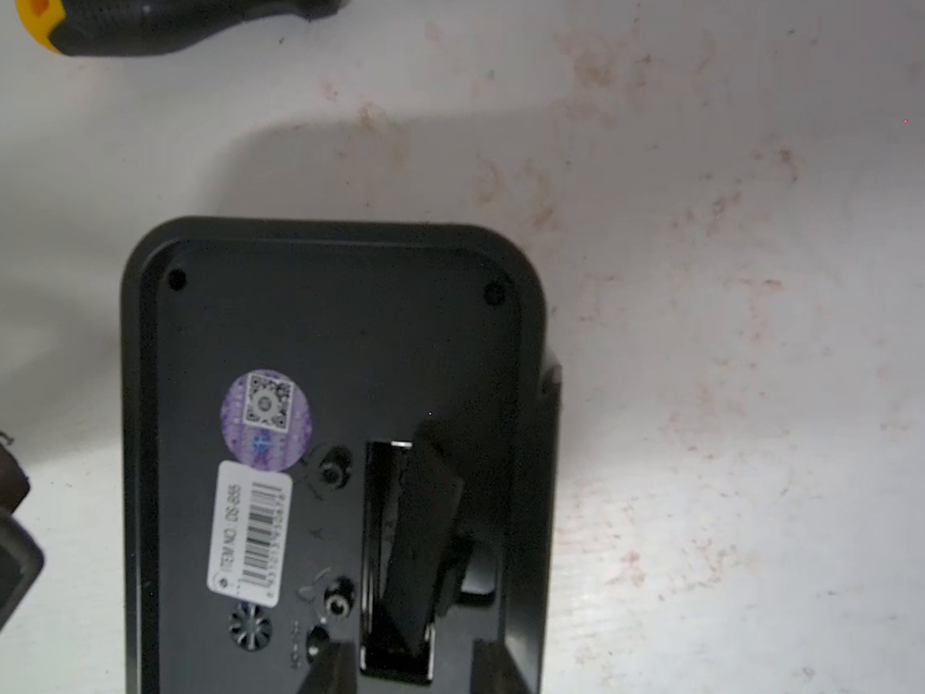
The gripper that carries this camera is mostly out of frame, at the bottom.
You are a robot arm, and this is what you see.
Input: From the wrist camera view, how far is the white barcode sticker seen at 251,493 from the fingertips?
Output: approx 56mm
